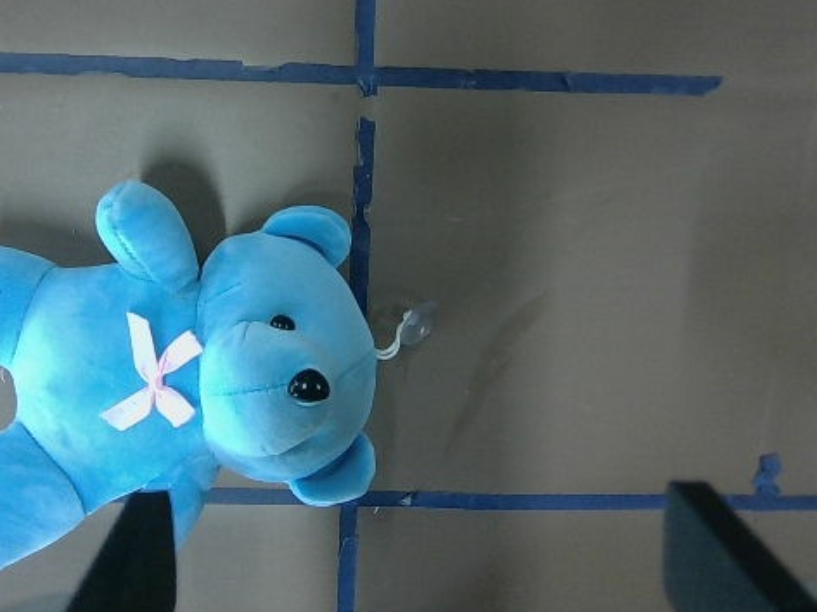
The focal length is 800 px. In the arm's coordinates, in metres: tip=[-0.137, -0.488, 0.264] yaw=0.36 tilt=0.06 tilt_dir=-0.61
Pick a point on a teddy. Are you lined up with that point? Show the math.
Teddy: at (165, 379)
Where the gripper would land: (360, 244)
Offset right in the image ≈ -0.097 m
Offset up in the image ≈ -0.052 m
Image right, in the arm's axes = (cos(yaw), sin(yaw)) = (cos(0.36), sin(0.36)) = (0.936, 0.352)
Image up, in the arm's axes = (-sin(yaw), cos(yaw)) = (-0.352, 0.936)
Move = offset right * image right + offset up * image up = -0.097 * (0.936, 0.352) + (-0.052) * (-0.352, 0.936) = (-0.072, -0.083) m
New position = tip + move = (-0.137, -0.488) + (-0.072, -0.083) = (-0.209, -0.571) m
Length of the move = sqrt((-0.072)^2 + (-0.083)^2) = 0.110 m
Lined up (within 0.02 m)? 0.110 >= 0.02, so no
